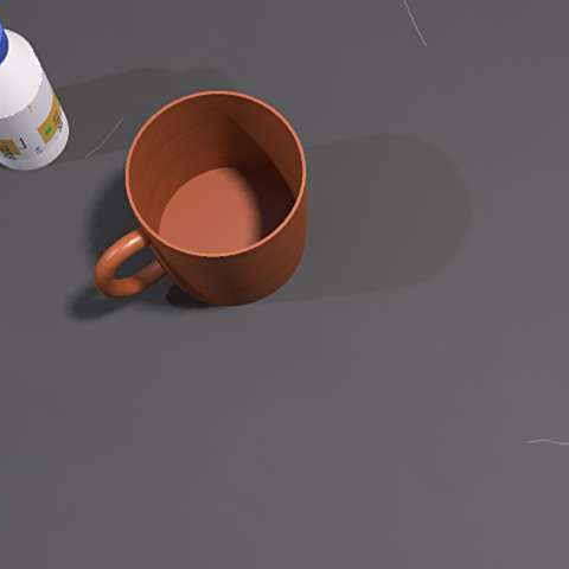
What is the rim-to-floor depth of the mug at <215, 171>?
Roughly 0.087 metres.
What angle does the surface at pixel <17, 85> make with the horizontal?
Roughly 65°.
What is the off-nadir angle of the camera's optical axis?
Roughly 18°.
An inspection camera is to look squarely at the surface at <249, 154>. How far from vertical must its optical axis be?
Roughly 87°.
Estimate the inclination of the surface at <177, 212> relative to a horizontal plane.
Roughly 0°.
